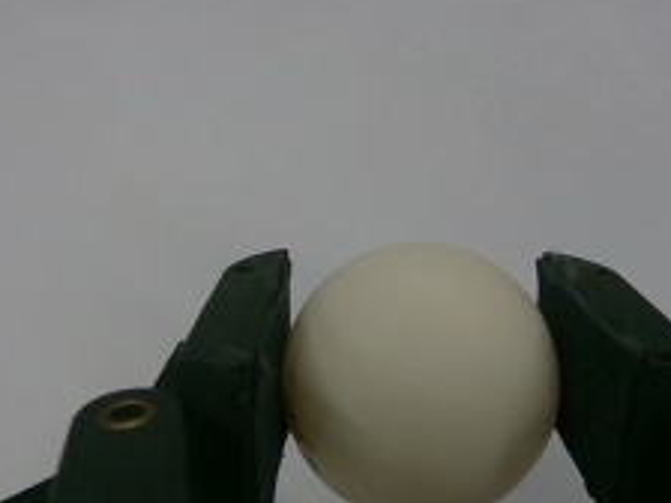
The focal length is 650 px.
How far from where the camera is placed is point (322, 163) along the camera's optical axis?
225 mm

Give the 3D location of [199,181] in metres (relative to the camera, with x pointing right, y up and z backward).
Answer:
(-0.045, 0.023, -0.218)

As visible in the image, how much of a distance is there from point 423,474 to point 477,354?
0.015 m

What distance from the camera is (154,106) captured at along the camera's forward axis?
0.239m

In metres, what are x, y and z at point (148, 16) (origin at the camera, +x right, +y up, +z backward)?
(-0.076, 0.096, -0.271)

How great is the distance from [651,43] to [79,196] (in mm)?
236

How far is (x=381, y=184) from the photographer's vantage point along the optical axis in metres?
0.220

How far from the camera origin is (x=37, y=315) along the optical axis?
0.186m

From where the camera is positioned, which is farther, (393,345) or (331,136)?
(331,136)

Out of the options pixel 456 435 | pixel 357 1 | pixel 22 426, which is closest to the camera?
pixel 456 435

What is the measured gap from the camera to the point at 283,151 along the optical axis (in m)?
0.228

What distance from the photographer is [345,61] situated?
0.258 meters

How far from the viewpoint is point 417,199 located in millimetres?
216

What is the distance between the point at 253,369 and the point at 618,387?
0.041 meters

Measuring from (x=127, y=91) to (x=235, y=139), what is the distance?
47 millimetres

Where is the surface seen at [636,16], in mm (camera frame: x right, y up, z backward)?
(133, 104, -284)

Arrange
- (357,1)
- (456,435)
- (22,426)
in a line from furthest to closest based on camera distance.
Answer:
(357,1) → (22,426) → (456,435)

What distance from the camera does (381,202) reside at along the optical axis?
21.5 cm

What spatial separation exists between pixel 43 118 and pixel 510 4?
198mm

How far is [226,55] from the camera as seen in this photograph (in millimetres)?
258

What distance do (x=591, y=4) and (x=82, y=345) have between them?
0.254 meters

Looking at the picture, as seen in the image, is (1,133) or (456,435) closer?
(456,435)

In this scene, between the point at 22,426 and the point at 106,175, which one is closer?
the point at 22,426
